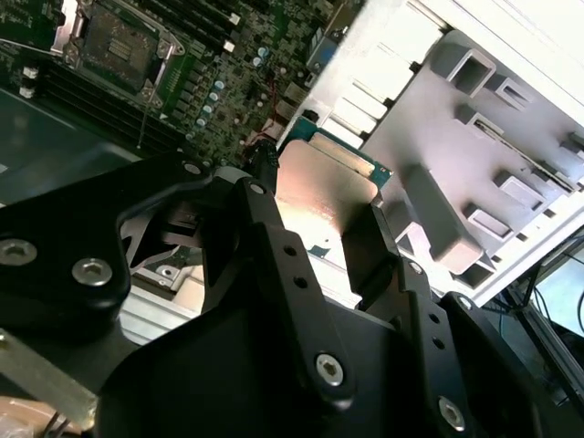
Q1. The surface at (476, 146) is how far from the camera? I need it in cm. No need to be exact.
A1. 37 cm

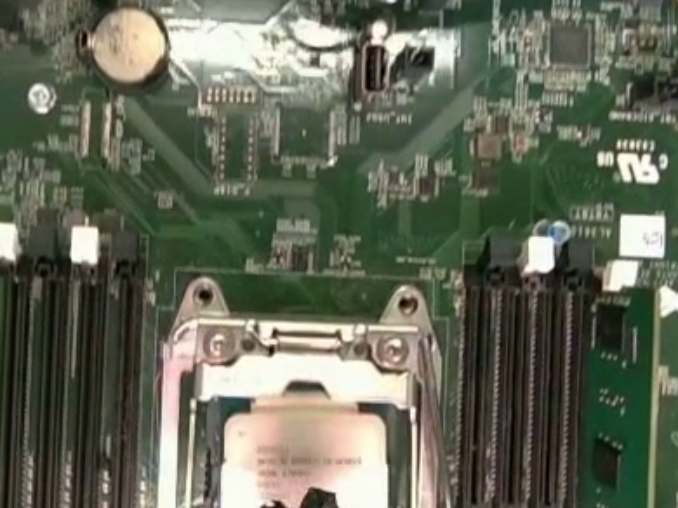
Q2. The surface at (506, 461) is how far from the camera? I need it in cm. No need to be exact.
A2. 20 cm

